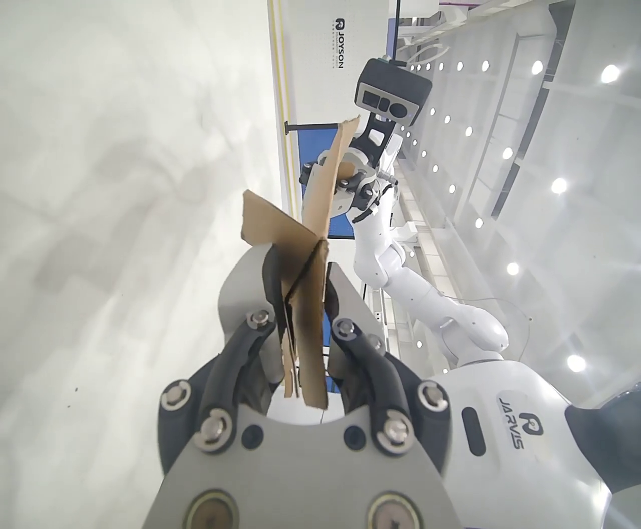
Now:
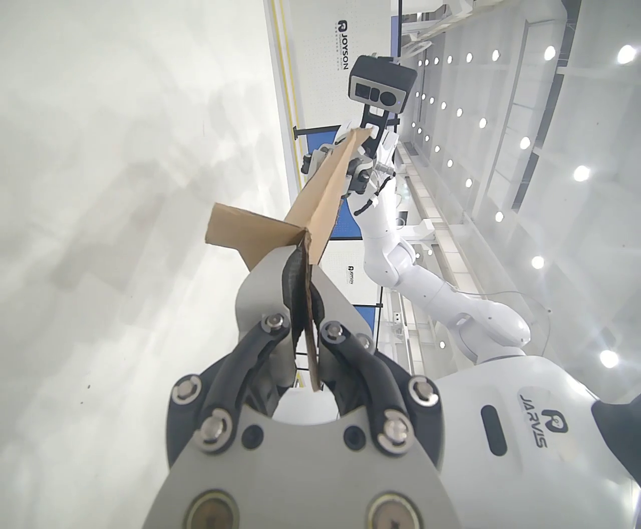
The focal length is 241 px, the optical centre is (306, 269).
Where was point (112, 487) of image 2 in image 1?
[99, 492]
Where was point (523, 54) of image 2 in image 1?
[512, 67]
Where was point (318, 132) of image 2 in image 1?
[310, 129]
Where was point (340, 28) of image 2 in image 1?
[337, 26]
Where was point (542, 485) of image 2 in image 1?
[519, 485]
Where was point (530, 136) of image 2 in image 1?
[513, 146]
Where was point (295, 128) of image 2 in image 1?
[287, 123]
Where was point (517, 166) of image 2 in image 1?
[498, 175]
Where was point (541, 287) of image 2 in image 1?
[515, 293]
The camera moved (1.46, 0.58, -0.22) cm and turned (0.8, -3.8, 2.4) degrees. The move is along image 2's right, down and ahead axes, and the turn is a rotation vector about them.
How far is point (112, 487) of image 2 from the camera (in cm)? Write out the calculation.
Match in image 1: (99, 492)
Lens distortion: too large to triangulate
Depth ≈ 17.9 cm
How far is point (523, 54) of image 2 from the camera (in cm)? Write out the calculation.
Match in image 1: (512, 67)
Lens distortion: too large to triangulate
Depth ≈ 355.3 cm
